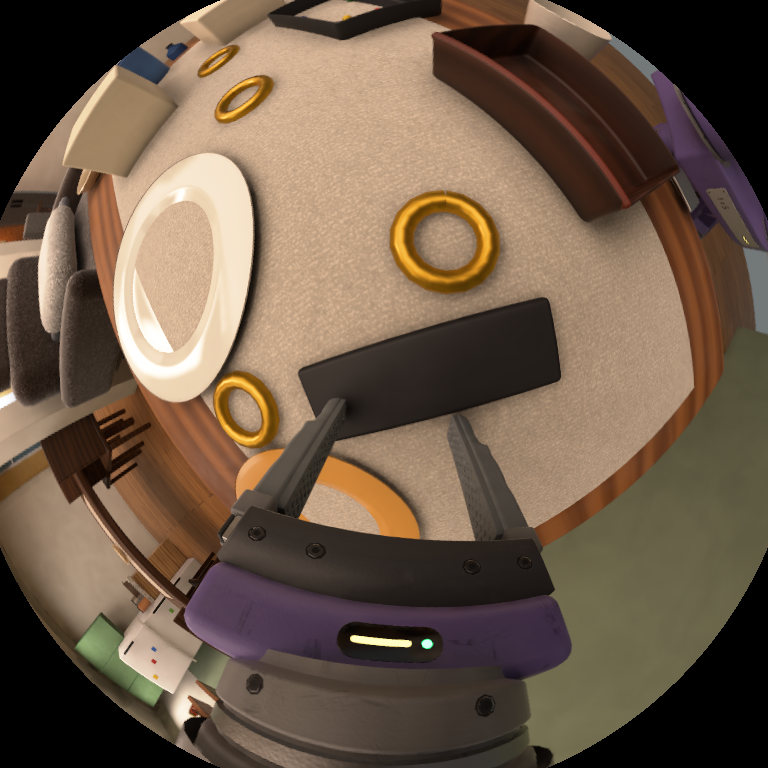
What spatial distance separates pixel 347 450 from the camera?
190 mm

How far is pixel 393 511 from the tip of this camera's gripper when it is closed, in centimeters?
9.2

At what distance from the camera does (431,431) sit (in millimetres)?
176

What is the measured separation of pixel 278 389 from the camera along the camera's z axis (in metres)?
0.183

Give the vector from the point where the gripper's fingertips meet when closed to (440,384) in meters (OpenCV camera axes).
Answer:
(0.027, -0.023, -0.009)

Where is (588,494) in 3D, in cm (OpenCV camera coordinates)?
(21.4, 11.6, 18.4)

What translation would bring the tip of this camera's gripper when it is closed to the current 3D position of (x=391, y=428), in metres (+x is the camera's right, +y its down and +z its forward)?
(-0.004, 0.008, 0.006)

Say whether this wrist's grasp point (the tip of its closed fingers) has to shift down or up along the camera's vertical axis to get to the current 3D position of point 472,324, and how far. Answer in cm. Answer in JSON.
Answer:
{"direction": "up", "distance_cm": 5.9}

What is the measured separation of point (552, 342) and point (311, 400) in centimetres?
17.1

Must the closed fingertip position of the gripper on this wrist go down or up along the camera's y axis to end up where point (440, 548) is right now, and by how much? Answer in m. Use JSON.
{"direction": "down", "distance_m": 0.018}

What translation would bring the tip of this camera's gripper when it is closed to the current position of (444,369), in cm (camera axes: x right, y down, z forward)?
(2.9, -3.2, -1.2)

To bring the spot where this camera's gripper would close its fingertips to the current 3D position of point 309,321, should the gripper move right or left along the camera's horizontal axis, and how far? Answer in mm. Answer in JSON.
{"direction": "left", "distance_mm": 60}

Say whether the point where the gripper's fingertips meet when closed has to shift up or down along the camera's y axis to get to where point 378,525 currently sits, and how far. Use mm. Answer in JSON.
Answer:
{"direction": "down", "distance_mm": 110}

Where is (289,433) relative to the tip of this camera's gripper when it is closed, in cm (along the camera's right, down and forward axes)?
(-8.6, 1.7, 2.7)

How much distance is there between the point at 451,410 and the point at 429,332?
5.3 centimetres

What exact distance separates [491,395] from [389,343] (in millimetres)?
75

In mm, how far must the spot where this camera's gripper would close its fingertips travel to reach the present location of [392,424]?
7

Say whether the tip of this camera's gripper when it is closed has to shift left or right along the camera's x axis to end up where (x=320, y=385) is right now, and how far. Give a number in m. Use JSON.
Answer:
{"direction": "left", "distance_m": 0.053}

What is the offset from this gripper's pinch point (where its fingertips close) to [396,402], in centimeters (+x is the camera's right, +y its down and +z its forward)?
(-0.1, -1.1, -0.2)

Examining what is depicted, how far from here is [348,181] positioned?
0.432 ft
